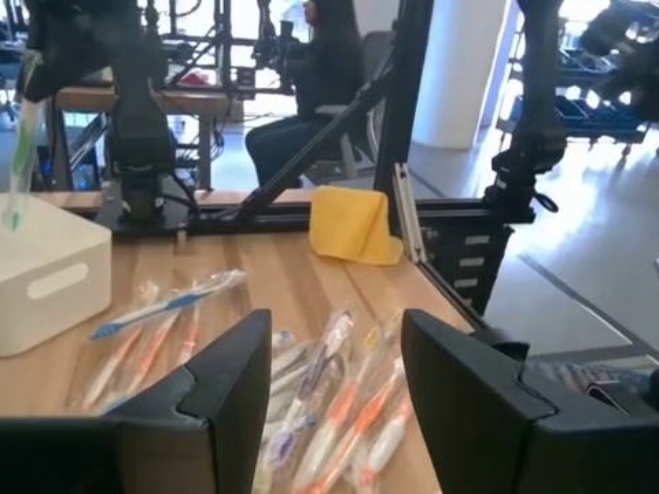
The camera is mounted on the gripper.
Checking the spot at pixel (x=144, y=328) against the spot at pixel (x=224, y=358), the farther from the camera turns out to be the spot at pixel (x=144, y=328).
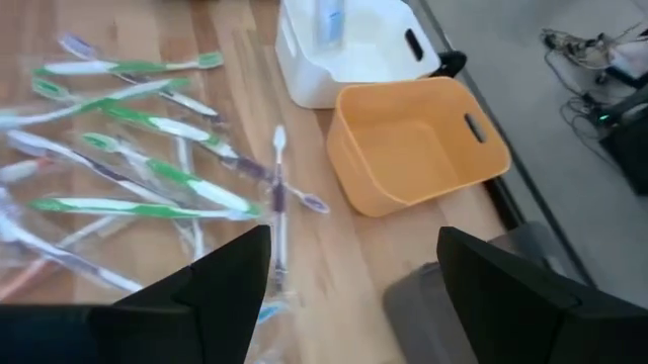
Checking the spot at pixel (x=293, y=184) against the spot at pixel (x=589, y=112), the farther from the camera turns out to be the spot at pixel (x=589, y=112).
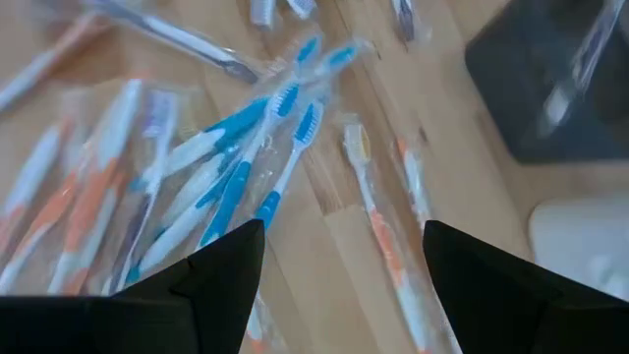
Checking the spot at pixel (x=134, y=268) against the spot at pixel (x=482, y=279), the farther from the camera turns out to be the spot at pixel (x=134, y=268).
